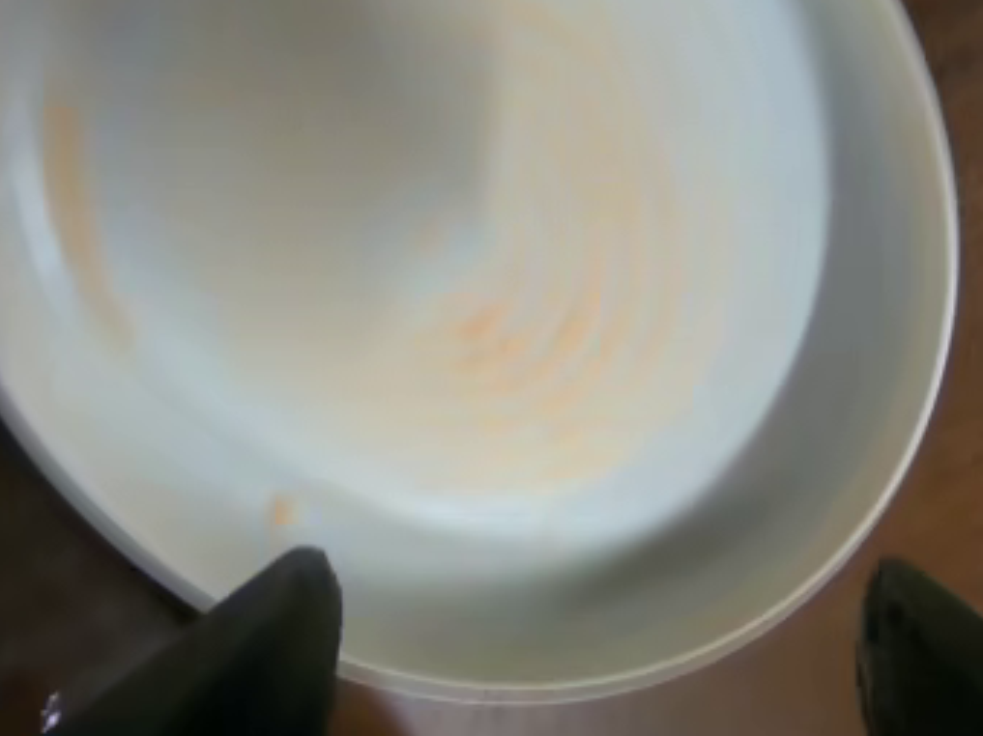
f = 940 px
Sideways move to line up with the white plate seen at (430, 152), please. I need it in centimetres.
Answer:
Left: 3.2cm
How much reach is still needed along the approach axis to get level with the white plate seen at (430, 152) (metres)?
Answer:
0.102m
